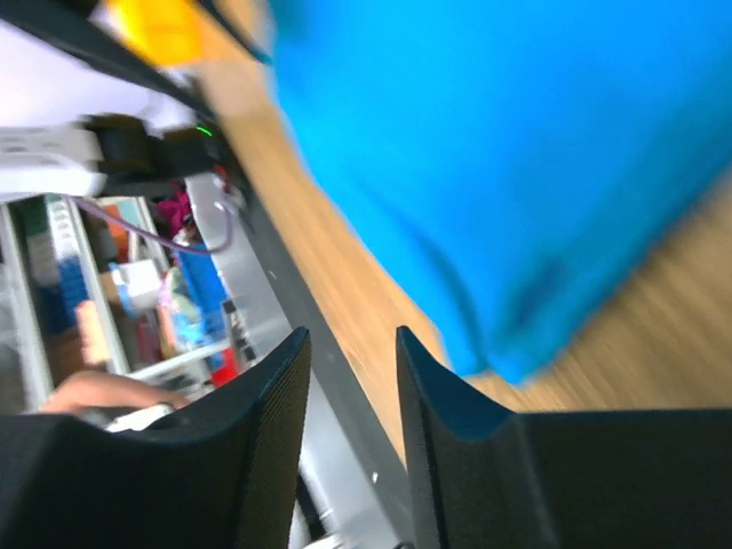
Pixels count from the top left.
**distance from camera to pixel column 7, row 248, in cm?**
around 224.0 cm

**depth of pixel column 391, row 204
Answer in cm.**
around 22.0 cm

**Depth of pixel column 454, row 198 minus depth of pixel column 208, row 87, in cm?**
around -32.6 cm

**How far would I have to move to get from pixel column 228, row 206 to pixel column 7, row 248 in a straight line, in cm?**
around 229.3 cm

